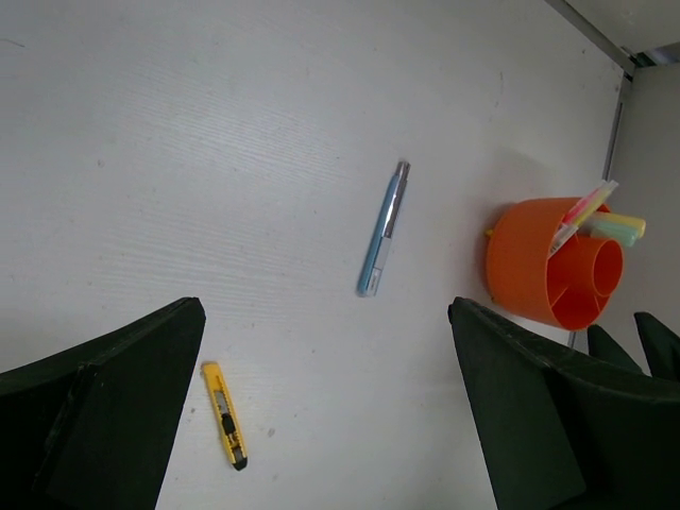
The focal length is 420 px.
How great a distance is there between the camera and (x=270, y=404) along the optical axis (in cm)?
37.9

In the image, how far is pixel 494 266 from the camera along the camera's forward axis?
18.70 inches

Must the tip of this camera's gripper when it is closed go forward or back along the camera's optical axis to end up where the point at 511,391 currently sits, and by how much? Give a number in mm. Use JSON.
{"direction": "back", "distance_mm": 51}

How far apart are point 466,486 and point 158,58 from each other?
587mm

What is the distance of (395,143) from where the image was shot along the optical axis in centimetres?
41.7

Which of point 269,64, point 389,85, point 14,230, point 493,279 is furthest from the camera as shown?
point 493,279

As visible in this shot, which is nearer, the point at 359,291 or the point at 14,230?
the point at 14,230

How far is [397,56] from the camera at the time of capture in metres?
0.406

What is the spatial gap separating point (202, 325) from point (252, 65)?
0.847 feet

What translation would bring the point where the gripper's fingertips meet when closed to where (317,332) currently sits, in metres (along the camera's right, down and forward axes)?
(-0.019, 0.051, 0.246)

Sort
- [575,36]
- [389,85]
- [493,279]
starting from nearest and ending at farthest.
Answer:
[389,85] < [493,279] < [575,36]

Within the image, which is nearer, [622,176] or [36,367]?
[36,367]

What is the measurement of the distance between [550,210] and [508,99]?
0.507 feet

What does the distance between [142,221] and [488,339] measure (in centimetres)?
27.3

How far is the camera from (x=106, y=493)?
0.090m

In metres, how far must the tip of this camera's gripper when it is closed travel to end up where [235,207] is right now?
0.216

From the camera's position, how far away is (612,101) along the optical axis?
0.619 m

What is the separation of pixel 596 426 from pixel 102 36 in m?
0.345

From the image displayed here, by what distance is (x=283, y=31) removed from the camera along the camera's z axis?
1.128 feet

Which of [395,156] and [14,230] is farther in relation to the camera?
[395,156]

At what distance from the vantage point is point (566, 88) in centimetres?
55.5

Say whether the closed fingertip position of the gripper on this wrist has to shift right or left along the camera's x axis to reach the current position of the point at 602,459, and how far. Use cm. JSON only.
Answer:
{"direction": "right", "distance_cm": 4.7}

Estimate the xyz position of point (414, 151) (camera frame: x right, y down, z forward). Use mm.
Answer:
(75, -114, 432)

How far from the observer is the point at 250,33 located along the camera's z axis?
1.083 ft

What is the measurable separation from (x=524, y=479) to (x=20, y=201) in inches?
12.49

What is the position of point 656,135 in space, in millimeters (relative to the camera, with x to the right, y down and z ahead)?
(497, -199, 652)

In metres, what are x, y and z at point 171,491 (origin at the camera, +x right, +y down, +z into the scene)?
(-0.142, 0.191, 0.341)
